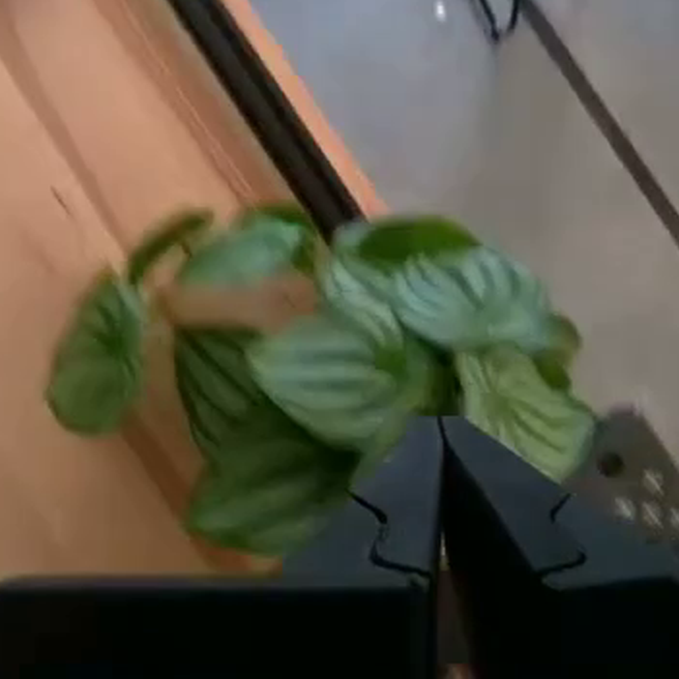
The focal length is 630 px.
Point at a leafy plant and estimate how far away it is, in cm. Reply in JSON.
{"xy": [434, 337], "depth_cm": 20.3}
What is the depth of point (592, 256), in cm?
158.7
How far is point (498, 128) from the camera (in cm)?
157.9
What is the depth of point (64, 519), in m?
0.269
